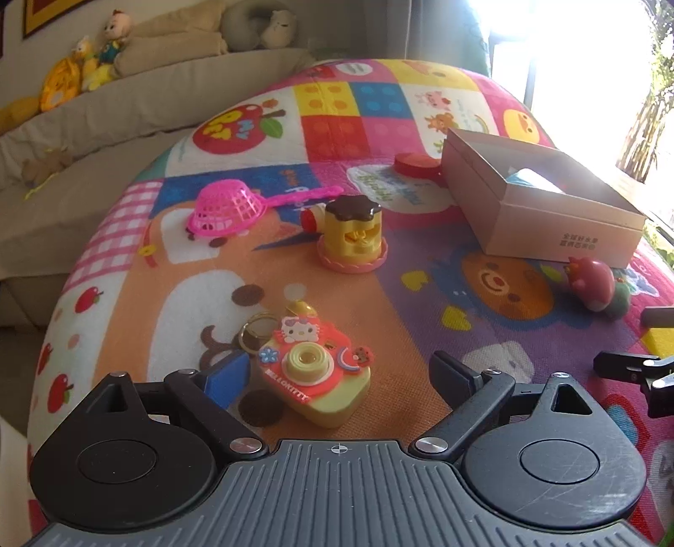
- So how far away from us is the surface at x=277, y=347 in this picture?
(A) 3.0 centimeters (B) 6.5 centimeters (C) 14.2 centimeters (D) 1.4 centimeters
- C
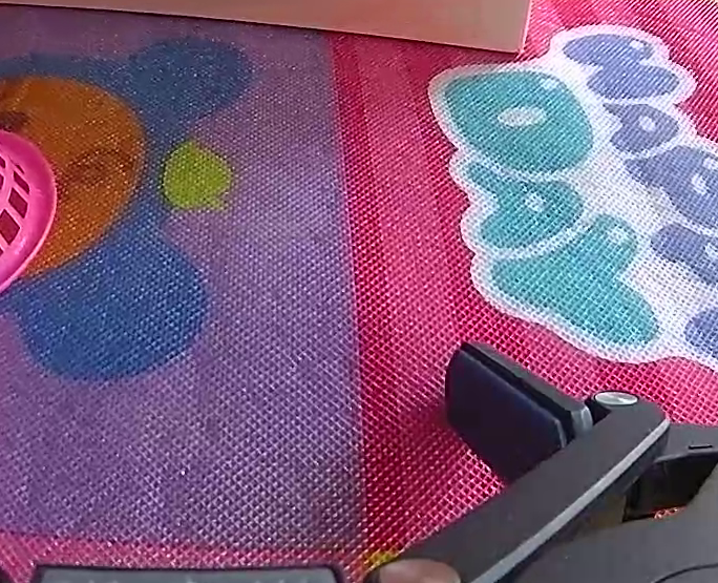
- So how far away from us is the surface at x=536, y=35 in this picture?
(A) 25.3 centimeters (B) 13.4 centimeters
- A
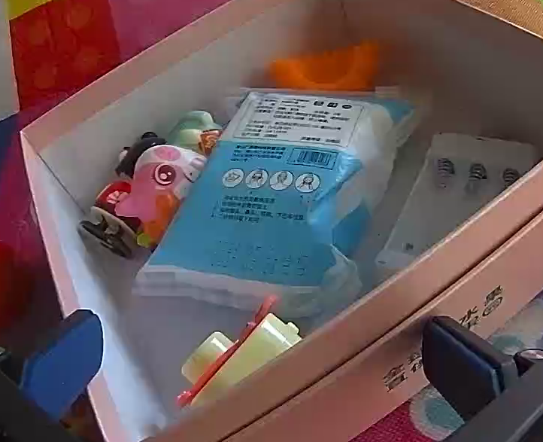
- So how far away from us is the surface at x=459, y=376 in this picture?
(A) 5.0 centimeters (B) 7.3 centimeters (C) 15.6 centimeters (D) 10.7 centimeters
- D
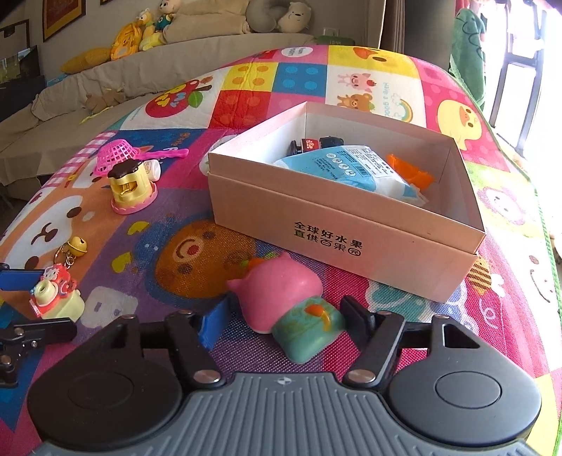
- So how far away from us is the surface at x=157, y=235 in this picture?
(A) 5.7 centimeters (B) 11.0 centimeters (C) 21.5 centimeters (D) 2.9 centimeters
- C
